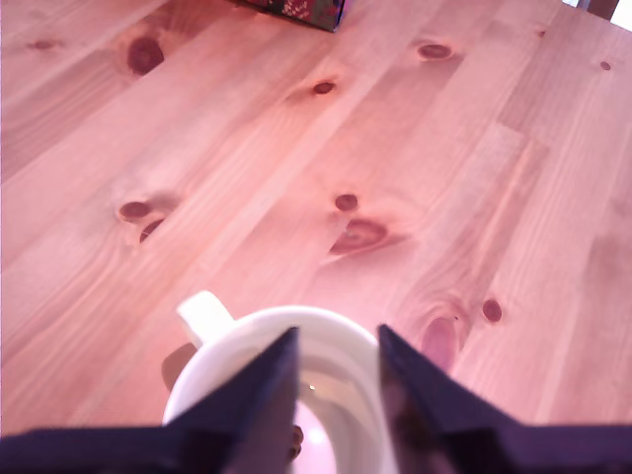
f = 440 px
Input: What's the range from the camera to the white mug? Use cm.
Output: 20.1 cm
